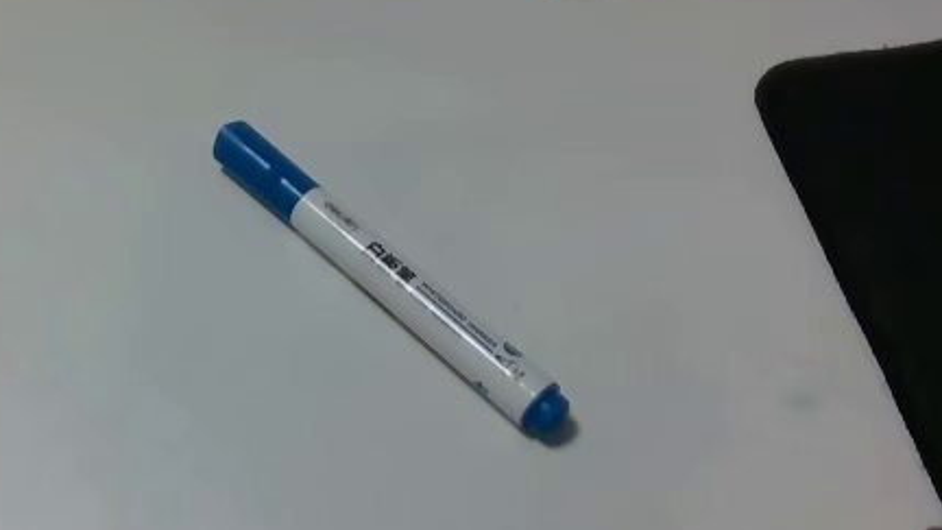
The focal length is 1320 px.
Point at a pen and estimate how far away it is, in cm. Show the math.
Location: (419, 304)
Endpoints: (223, 131), (561, 426)
Size in pixels = sqrt((561 - 223)^2 + (426 - 131)^2) = 449 px
Actual size ≈ 13.8 cm
Distance from the camera = focal length * actual size / size in pixels = 1320 * 13.8 / 449 = 40.6 cm
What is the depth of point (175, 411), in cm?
37.5
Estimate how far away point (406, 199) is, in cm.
41.6
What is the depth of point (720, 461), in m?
0.371
